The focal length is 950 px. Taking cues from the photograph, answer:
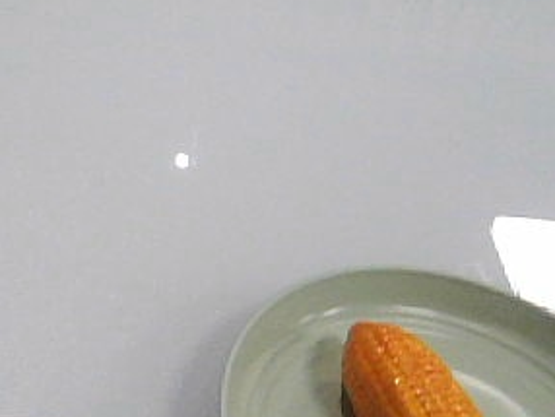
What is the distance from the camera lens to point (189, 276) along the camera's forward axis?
46.2 centimetres

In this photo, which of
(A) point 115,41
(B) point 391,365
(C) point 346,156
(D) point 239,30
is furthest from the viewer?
(D) point 239,30

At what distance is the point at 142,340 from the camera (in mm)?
422

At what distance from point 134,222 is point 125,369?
102 mm

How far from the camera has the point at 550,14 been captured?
793 millimetres

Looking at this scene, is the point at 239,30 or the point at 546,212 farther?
the point at 239,30

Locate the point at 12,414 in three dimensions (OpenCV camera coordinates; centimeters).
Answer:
(-10.8, 8.4, 37.7)

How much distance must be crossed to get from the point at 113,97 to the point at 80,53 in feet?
0.170

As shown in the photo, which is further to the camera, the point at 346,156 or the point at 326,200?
the point at 346,156

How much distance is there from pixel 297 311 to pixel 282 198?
0.116m

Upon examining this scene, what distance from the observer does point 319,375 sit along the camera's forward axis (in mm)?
415

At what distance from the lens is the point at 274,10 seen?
703 mm

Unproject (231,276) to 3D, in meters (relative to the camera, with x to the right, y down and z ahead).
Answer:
(-0.022, 0.034, 0.469)

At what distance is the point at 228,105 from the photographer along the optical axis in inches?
23.30

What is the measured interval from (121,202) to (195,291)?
0.244ft

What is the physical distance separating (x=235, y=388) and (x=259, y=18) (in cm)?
37.3

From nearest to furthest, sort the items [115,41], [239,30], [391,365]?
[391,365] < [115,41] < [239,30]

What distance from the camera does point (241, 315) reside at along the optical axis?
0.449m

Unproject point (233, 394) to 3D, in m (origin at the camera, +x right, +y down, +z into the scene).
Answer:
(-0.017, 0.074, 0.376)

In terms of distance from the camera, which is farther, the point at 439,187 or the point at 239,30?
the point at 239,30

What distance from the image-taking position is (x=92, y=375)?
400 millimetres

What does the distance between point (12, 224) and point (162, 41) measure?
0.214 meters

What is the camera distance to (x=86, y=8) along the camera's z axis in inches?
25.58
